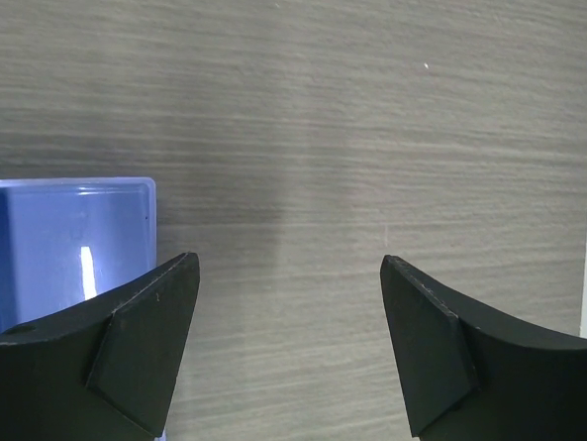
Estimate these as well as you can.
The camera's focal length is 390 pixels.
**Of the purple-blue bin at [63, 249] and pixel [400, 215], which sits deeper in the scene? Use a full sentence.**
In this photo, of the purple-blue bin at [63, 249] and pixel [400, 215], the more distant one is pixel [400, 215].

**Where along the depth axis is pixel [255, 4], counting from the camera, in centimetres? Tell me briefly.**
The estimated depth of pixel [255, 4] from the camera is 20.9cm.

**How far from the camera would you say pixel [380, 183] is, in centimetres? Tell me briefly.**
Pixel [380, 183] lies at roughly 23.8cm from the camera.

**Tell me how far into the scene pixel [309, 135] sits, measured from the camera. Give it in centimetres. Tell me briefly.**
The camera sees pixel [309, 135] at a depth of 22.2cm.

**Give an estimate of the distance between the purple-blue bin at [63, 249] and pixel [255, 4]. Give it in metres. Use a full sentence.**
The estimated distance from pixel [255, 4] to the purple-blue bin at [63, 249] is 0.160m.

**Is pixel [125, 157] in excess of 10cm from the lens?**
Yes

